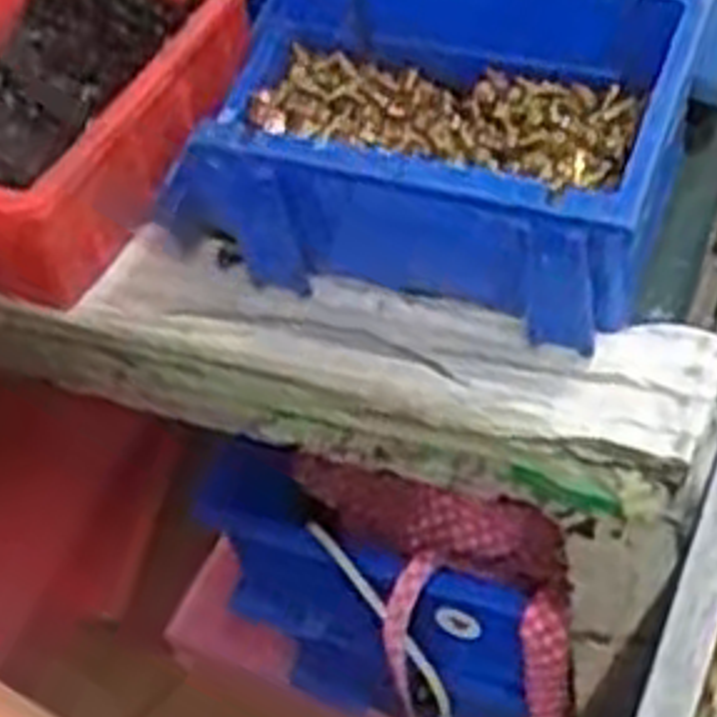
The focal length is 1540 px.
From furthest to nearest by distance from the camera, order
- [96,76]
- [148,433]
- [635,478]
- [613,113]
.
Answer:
1. [148,433]
2. [96,76]
3. [613,113]
4. [635,478]

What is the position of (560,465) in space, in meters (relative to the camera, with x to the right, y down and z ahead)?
(0.060, 0.032, 0.457)

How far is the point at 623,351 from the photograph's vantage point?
472 millimetres

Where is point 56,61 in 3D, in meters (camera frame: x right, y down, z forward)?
(-0.110, -0.109, 0.571)

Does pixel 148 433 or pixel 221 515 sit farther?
pixel 148 433

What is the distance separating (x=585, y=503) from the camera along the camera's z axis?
1.523 ft

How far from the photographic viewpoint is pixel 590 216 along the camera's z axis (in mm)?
417

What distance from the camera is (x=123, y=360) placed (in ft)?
1.695

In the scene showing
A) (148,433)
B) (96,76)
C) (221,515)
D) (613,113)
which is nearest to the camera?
(613,113)

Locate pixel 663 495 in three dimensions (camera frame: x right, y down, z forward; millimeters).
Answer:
(88, 40, 443)

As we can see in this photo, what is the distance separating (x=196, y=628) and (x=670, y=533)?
0.397 metres

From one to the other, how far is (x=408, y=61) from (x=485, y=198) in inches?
4.41

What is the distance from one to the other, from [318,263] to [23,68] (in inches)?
6.05

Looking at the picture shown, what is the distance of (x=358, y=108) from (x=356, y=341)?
8.9cm

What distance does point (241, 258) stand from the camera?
1.689 ft

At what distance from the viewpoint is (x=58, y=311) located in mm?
516

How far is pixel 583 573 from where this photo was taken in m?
0.495

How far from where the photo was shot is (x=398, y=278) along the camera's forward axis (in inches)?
19.20

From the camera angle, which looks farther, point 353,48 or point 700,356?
point 353,48

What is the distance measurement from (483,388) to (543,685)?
0.204 metres

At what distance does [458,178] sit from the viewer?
431 mm

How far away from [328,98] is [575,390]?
5.55 inches

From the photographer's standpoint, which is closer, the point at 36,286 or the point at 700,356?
the point at 700,356
